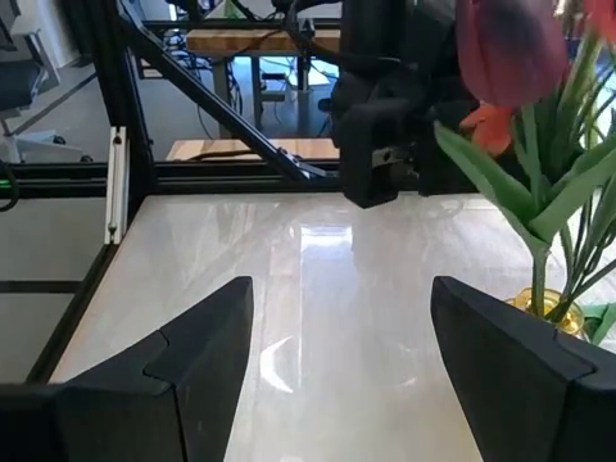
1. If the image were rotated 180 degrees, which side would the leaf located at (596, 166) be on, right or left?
left
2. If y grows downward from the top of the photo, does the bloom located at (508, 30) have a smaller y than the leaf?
yes
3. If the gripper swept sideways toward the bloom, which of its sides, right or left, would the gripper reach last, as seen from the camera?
right
